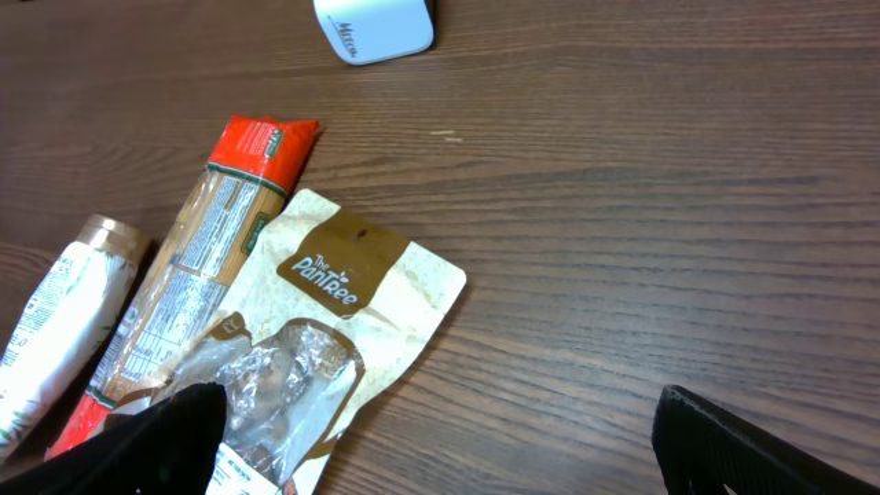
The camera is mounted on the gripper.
Horizontally, the crinkled packet @ 332,311 is offset from the gripper to the left.
The crinkled packet @ 332,311 appears at a camera distance of 28cm.
